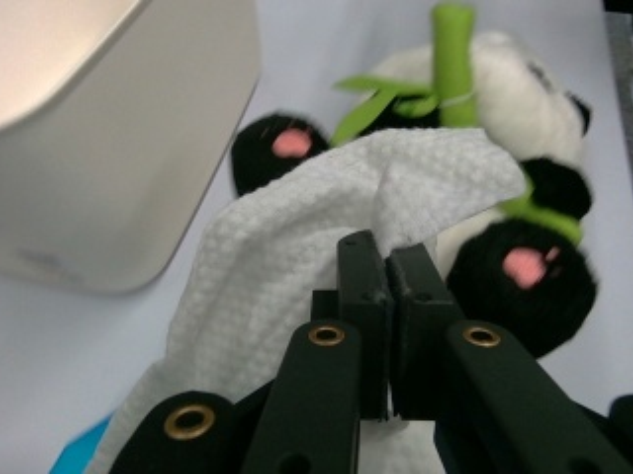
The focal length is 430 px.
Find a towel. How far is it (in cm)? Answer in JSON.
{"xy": [398, 184], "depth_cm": 11.4}
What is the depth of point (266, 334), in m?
0.12
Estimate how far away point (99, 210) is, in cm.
20.0
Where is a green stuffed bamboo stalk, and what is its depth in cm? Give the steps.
Location: (459, 83)
Endpoints: (433, 65), (468, 64)
Span in the image = sqrt((468 - 433)**2 + (65 - 64)**2) = 35 px
Real span ~ 1.5 cm
Depth = focal length * real span / span in the image = 430 * 1.5 / 35 = 18.4 cm
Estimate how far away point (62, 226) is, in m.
0.19
